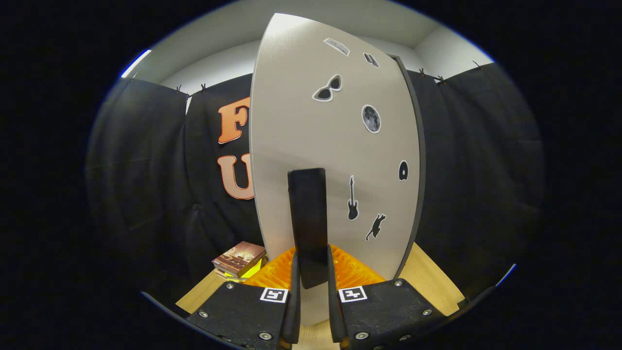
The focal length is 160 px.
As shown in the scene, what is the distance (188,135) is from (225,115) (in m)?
0.317

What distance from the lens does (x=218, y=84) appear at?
2.430 feet

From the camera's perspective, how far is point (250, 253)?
59.8cm

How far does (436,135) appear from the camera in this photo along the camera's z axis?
2.549ft

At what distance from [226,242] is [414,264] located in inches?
43.03

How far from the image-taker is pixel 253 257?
569 millimetres

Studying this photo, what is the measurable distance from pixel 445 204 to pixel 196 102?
1900 millimetres

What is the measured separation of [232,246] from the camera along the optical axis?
2.654ft

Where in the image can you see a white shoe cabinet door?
[311, 135]

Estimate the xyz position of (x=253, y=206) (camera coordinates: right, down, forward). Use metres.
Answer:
(-0.324, 0.152, 0.792)

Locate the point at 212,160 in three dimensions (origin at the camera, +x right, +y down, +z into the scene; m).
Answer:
(-0.585, -0.139, 0.774)

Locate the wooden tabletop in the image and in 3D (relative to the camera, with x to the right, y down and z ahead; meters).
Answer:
(428, 277), at (0.543, 0.526, 0.467)

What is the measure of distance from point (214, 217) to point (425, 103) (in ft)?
5.271

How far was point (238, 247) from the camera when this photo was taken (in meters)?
0.640

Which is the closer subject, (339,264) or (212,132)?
(339,264)

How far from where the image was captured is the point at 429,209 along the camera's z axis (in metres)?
0.862

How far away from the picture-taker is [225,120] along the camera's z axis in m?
0.754

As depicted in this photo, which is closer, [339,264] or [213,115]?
[339,264]

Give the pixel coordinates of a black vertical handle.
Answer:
(306,209)
